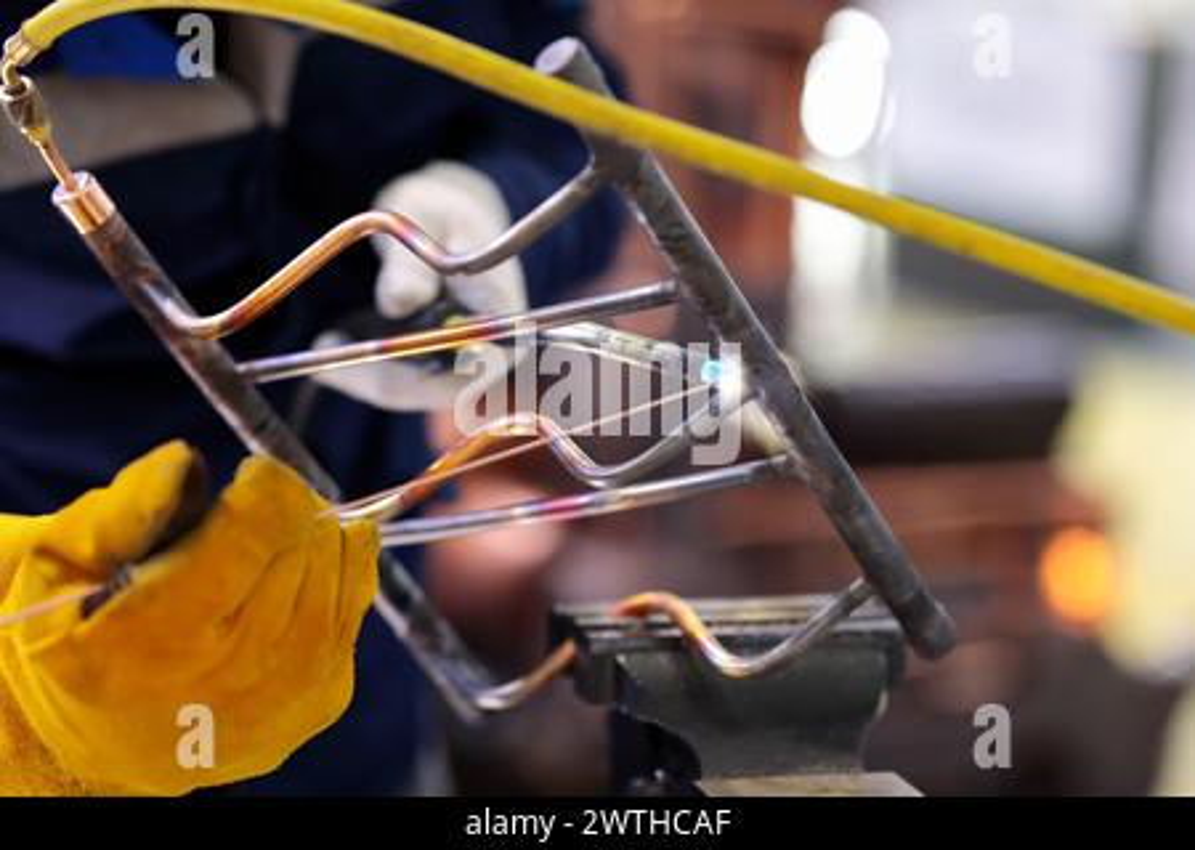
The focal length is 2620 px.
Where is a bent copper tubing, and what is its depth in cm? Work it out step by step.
Location: (383, 229)
Opposite edges: (165, 314), (601, 181)
Size in the image = sqrt((601 - 165)**2 + (314 - 181)**2) = 456 px
Actual size ~ 20.0 cm
Depth = focal length * actual size / size in the image = 2620 * 20.0 / 456 = 114.9 cm
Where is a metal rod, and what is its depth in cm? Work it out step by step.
Location: (760, 370)
Opposite edges: (558, 41), (941, 652)
Size in the image = sqrt((941 - 558)**2 + (652 - 41)**2) = 721 px
Actual size ~ 31.2 cm
Depth = focal length * actual size / size in the image = 2620 * 31.2 / 721 = 113.4 cm
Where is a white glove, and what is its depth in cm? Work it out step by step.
Location: (420, 285)
Opposite edges: (386, 407), (474, 168)
Size in the image = sqrt((474 - 386)**2 + (407 - 168)**2) = 255 px
Actual size ~ 13.5 cm
Depth = focal length * actual size / size in the image = 2620 * 13.5 / 255 = 138.7 cm
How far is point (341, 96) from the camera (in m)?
1.53
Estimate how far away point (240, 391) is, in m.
1.24
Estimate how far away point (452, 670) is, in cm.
136.6
